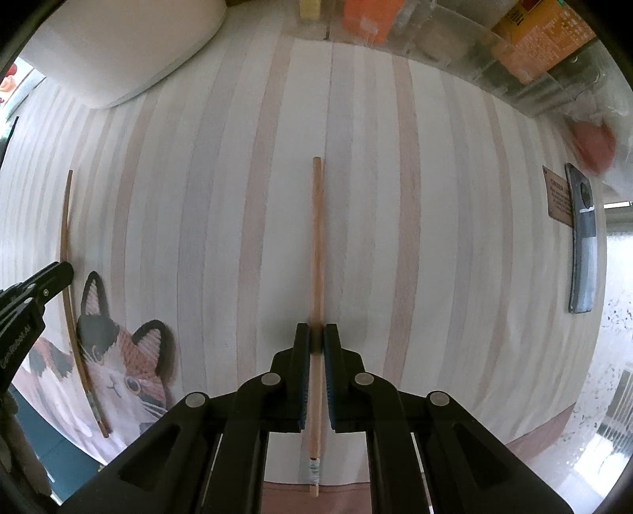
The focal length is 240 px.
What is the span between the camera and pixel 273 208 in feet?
0.385

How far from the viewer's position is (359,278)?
0.119 metres

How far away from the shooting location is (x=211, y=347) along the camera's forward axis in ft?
0.388

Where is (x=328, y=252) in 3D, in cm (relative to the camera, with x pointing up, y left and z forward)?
(0.8, -0.6, 11.9)

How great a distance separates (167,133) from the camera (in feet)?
0.362

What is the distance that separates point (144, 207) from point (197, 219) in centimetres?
3.9

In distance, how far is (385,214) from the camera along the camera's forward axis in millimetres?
118

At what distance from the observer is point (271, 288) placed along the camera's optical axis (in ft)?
0.388

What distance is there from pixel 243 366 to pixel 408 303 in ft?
0.307

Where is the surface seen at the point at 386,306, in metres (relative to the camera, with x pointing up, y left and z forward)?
(-0.019, -0.036, 0.120)

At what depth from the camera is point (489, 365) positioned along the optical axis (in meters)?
0.124

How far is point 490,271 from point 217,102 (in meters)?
0.194

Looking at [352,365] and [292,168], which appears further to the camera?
[292,168]

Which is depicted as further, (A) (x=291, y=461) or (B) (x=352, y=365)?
(A) (x=291, y=461)

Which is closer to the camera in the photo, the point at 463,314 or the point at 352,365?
the point at 352,365

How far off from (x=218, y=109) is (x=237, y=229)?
7.6cm

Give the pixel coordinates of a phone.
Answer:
(582, 245)

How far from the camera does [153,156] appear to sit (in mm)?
111
